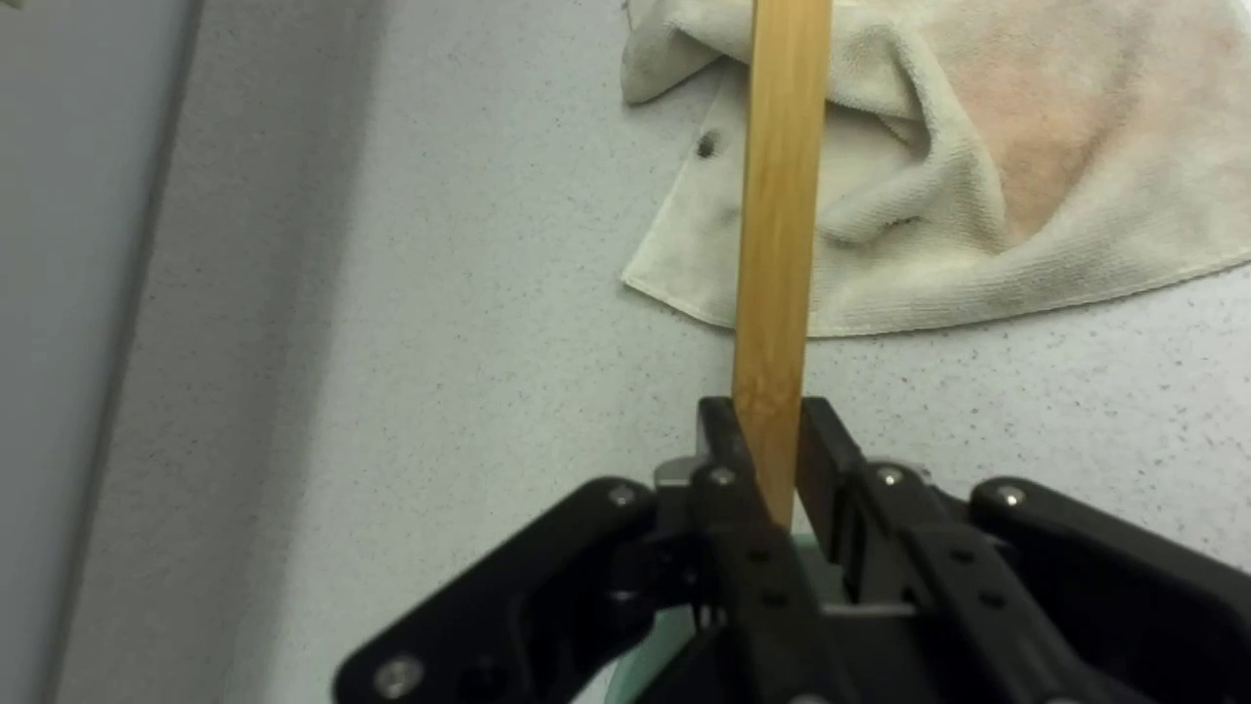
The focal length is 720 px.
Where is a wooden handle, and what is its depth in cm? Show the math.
Location: (793, 174)
Edges: (740, 260), (810, 264)
Apparent size = √((810 - 740)² + (264 - 260)²) = 70 px
True size ≈ 1.5 cm
Distance = focal length × true size / apparent size = 720 × 1.5 / 70 = 15.4 cm
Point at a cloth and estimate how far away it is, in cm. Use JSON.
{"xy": [1036, 189], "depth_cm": 28.3}
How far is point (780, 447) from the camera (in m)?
0.164
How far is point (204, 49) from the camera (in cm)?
43.8
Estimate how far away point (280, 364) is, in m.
0.492
